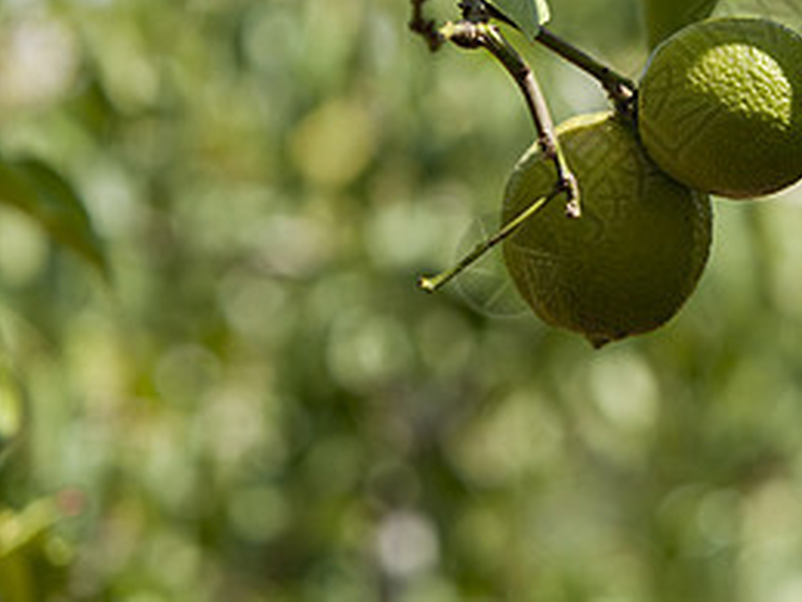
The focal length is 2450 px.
1. What's the camera's distance to the lemon stem @ x=488, y=242, in m?
around 0.602 meters
2. What's the camera's distance to the unripe citrus fruit @ x=606, y=236, in m?
around 0.615 meters
3. Need the lemon stem @ x=488, y=242's length. I need it in m.
around 0.042 meters
4. need width of the unripe citrus fruit @ x=606, y=236
I need it in m.
around 0.053 meters
5. Jaw opening for the lemon stem @ x=488, y=242, in m?
around 0.003 meters
6. how far apart the lemon stem @ x=488, y=242 and the unripe citrus fruit @ x=606, y=236
I need it in m.
around 0.032 meters
